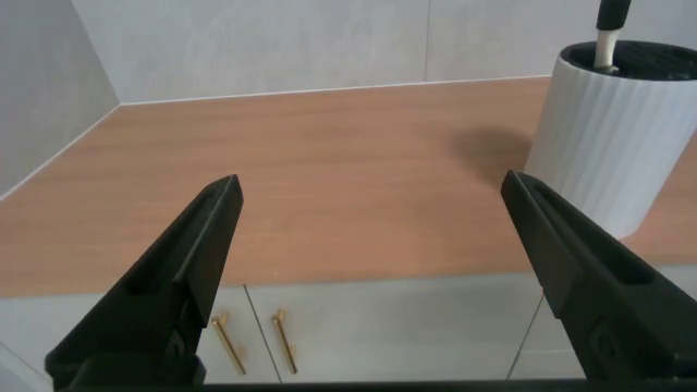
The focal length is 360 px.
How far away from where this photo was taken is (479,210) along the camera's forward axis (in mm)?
503

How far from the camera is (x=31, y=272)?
0.46 meters

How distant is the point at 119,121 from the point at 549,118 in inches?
34.85

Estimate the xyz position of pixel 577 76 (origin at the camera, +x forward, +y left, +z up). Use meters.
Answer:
(0.375, -0.248, 0.134)

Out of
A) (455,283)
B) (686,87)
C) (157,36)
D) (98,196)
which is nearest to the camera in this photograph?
(686,87)

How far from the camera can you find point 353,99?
2.785 ft

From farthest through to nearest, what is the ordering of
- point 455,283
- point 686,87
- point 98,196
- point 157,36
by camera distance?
point 157,36 > point 98,196 > point 455,283 > point 686,87

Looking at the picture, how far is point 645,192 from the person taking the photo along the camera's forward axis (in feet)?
1.33

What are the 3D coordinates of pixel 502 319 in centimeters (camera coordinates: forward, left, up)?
(52.4, -23.2, -17.8)

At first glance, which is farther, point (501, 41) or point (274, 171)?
point (501, 41)

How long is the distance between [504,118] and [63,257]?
79.9cm

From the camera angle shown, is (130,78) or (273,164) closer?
(273,164)

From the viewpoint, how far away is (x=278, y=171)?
2.010ft

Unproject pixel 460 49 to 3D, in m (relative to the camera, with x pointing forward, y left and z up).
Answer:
(0.854, -0.274, 0.369)

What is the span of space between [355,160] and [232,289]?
30.5cm

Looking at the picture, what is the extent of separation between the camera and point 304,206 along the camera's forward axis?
0.53 m

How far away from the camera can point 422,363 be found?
614 mm

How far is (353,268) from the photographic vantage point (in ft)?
1.42

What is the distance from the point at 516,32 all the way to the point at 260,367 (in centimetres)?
91.2

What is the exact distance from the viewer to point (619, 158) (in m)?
0.38

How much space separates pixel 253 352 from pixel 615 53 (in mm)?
642

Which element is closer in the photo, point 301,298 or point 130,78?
point 301,298

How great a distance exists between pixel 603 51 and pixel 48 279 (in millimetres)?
714
